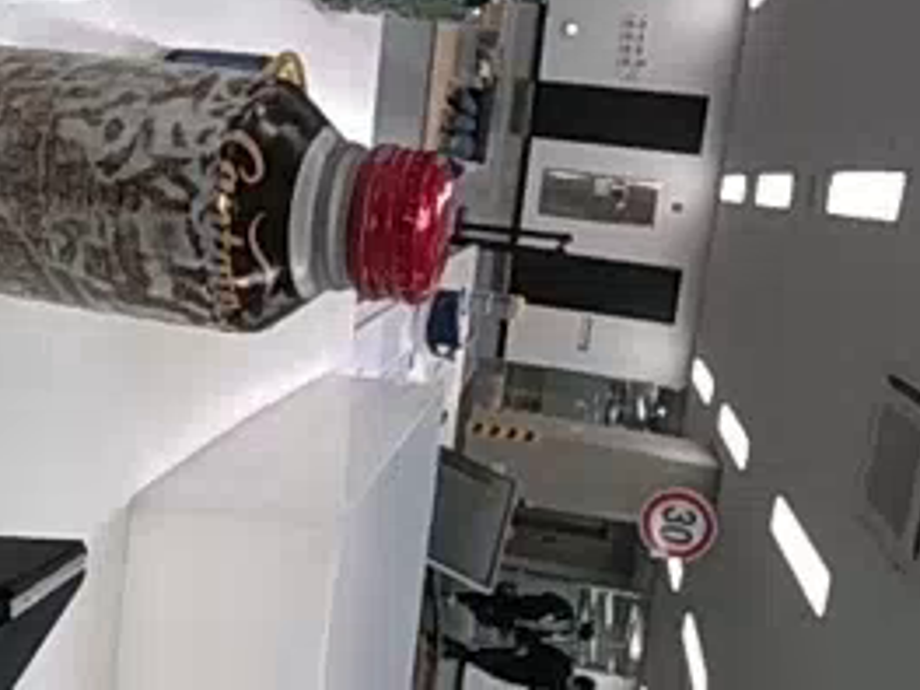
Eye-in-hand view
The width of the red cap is 22 millimeters.
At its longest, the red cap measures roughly 33 millimeters.
